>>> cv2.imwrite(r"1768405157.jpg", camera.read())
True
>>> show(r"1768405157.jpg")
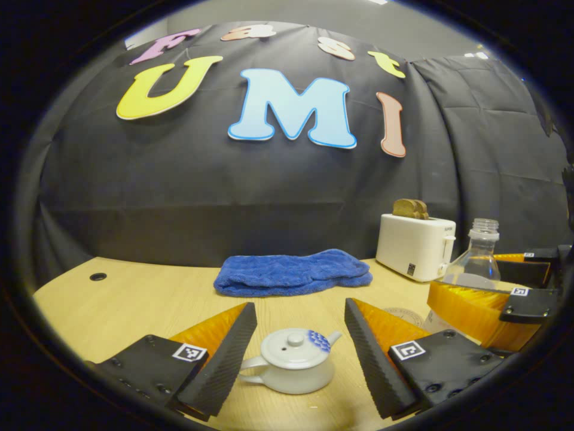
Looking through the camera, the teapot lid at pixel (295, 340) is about 12.9 centimeters away.
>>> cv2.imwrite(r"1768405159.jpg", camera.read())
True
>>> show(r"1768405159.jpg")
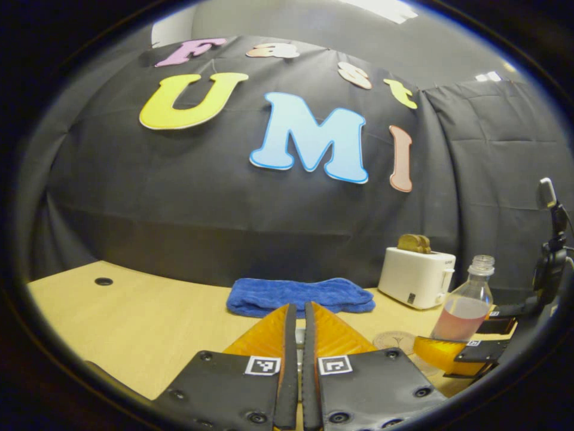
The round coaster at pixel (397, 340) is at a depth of 22.7 centimeters.
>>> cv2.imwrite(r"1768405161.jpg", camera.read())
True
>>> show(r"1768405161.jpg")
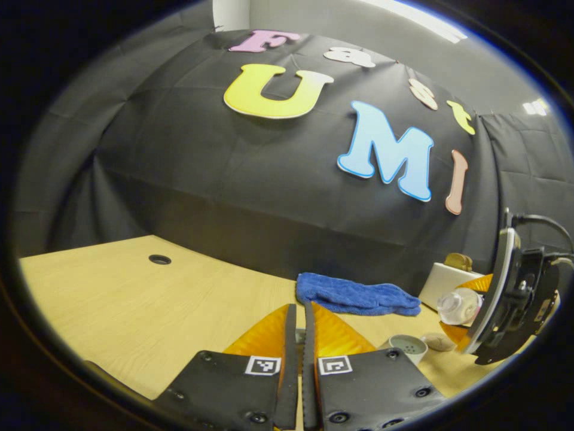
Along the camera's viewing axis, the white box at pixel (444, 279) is 42.1 centimeters out.
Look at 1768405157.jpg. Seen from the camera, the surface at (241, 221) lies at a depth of 49.2 centimeters.
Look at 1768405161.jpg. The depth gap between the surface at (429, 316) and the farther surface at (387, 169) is 18.3 centimeters.
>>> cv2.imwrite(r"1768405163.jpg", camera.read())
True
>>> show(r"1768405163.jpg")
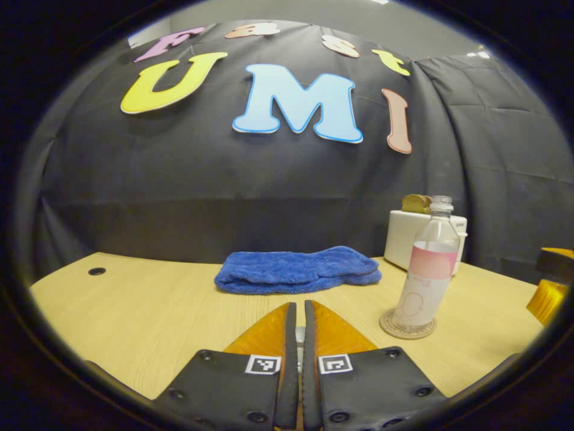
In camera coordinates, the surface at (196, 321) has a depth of 21.8 centimeters.
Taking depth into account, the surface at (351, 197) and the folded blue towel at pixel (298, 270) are 29.6 centimeters apart.
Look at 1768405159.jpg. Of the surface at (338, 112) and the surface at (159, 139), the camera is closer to the surface at (159, 139).
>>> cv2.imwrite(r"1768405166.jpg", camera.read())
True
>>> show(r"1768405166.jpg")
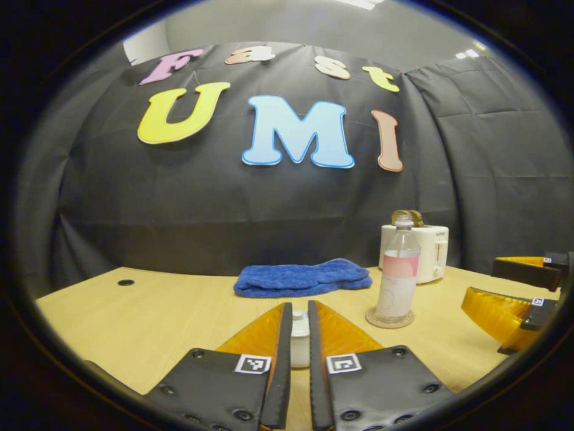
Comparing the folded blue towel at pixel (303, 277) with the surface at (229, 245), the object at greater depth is the surface at (229, 245).
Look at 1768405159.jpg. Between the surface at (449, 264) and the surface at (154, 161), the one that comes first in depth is the surface at (449, 264).
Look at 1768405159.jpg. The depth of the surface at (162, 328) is 21.6 centimeters.
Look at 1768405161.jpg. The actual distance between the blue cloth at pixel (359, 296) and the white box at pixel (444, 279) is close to 32.2 centimeters.
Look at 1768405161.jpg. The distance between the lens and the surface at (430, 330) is 27.6 centimeters.
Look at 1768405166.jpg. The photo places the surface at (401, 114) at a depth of 71.7 centimeters.
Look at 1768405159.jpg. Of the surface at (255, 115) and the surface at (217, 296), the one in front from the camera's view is the surface at (217, 296).
